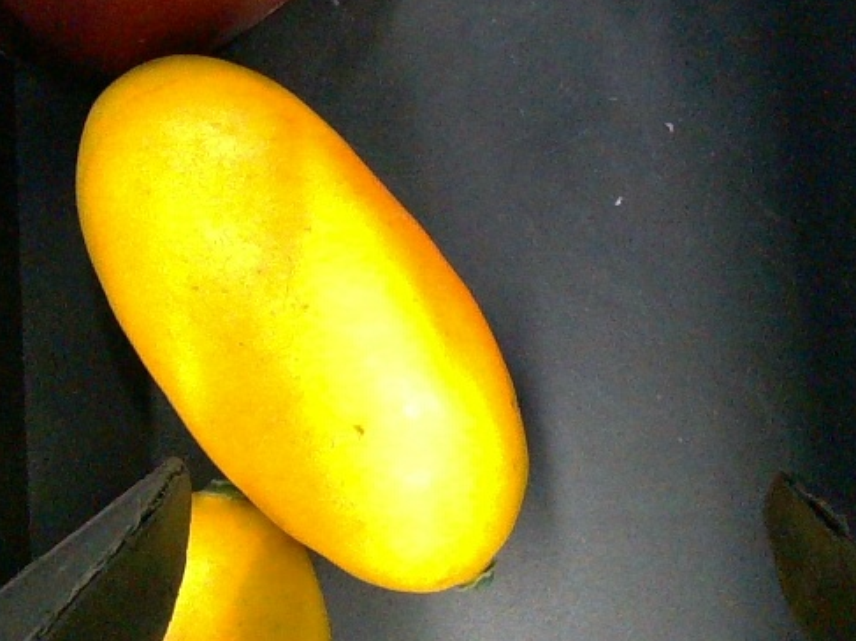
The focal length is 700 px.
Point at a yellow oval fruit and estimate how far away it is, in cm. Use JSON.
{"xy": [301, 322], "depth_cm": 11.5}
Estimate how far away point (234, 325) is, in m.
0.117
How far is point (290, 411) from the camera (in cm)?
11.5
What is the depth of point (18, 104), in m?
0.164
